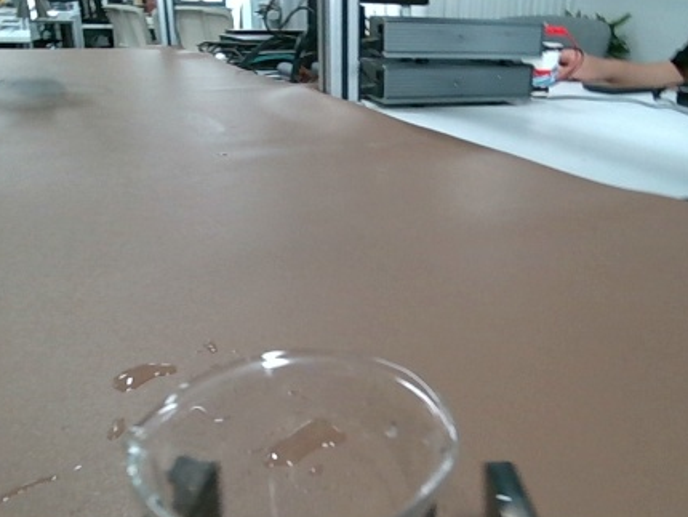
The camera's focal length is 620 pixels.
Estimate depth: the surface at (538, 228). 37.4 centimetres
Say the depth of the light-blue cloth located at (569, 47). No light-blue cloth in view, so I can't say.
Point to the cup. (293, 461)
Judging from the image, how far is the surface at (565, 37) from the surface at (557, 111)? 17.1 centimetres
